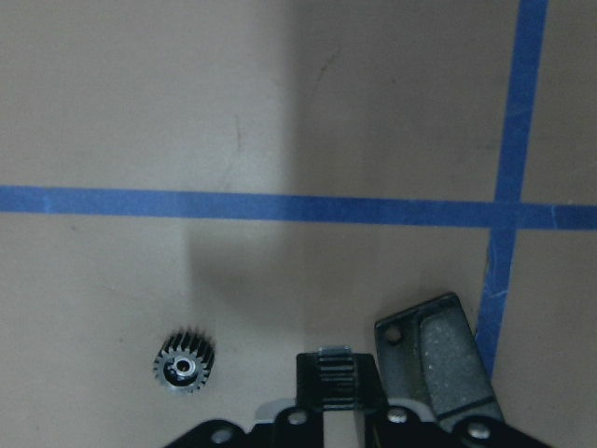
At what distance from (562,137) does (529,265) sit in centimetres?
5.0

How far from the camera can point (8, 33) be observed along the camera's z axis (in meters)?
0.14

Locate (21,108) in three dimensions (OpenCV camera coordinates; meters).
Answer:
(-0.098, -0.041, 0.151)

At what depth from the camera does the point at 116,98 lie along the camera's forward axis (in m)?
0.15

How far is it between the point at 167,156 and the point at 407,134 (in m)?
0.09

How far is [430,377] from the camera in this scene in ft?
0.56

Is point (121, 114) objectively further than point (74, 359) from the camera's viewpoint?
No

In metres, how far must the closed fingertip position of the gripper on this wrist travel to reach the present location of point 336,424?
0.04

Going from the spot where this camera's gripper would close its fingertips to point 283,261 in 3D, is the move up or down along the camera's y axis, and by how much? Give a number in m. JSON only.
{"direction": "up", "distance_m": 0.044}

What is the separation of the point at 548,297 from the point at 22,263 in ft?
0.68

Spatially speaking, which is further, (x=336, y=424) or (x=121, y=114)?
(x=336, y=424)

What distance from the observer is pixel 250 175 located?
0.16 metres

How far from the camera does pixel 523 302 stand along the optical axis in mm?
173

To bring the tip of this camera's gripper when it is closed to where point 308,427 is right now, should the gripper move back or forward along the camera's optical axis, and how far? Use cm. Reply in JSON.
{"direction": "back", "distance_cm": 5.1}

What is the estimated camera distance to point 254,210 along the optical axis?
16.2cm

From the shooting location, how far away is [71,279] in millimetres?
167

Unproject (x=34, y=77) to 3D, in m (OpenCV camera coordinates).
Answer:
(-0.092, -0.051, 0.149)

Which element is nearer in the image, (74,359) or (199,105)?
(199,105)

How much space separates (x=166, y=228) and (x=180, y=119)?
0.04 m

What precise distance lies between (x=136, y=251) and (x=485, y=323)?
141 millimetres

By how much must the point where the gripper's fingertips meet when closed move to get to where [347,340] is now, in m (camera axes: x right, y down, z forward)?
(0.006, -0.011, 0.015)

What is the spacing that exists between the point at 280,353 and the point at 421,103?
0.11 meters

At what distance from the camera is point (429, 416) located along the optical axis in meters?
0.17

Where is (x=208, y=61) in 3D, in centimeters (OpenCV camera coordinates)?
(-3.2, -5.7, 14.9)

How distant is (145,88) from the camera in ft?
0.49
